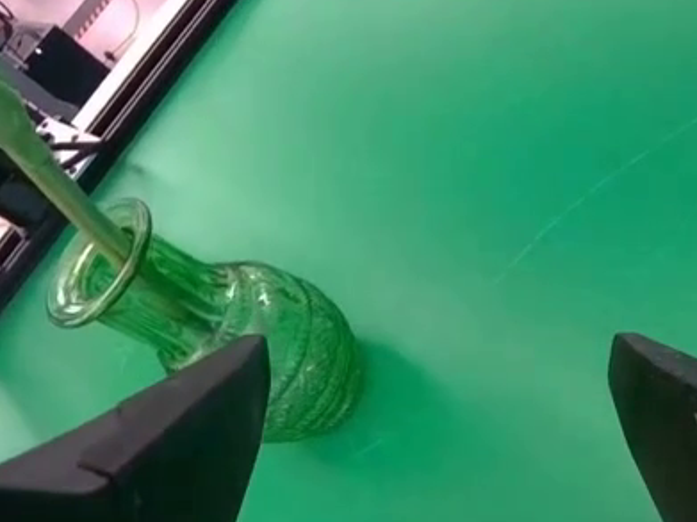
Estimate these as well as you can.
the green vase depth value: 21 cm
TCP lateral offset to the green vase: left 9 cm
